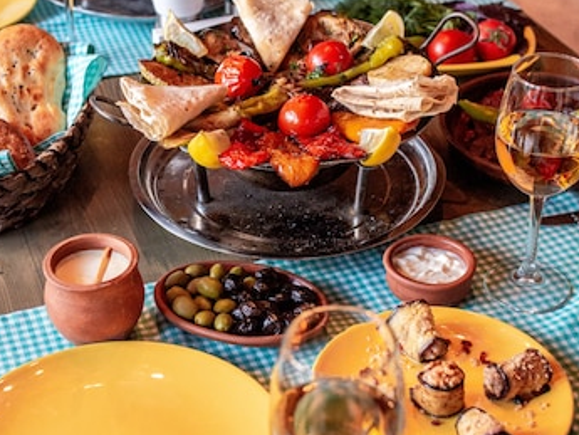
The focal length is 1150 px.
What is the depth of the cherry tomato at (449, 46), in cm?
175.1
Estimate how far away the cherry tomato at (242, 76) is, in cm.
136.1
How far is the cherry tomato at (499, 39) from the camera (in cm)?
172.1
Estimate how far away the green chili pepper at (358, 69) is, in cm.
139.0
